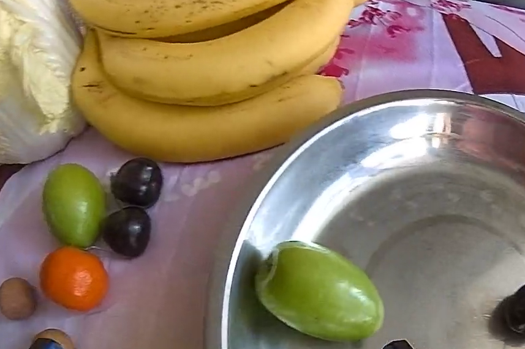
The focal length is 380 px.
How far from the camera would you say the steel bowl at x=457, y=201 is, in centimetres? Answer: About 17.8 centimetres.
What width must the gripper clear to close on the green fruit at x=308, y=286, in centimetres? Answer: About 3.6 centimetres.
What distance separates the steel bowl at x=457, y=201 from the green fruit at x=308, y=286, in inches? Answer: About 4.3 inches.
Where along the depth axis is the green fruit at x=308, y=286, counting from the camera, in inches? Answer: About 5.7 inches.
